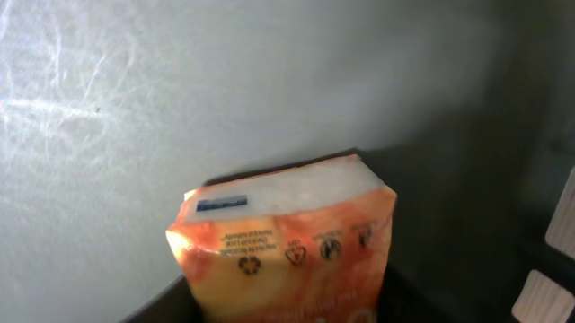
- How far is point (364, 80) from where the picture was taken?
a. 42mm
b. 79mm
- b
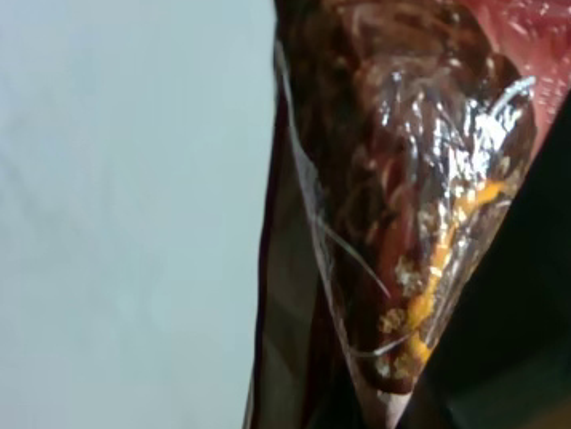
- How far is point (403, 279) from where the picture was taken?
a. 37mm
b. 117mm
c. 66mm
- c
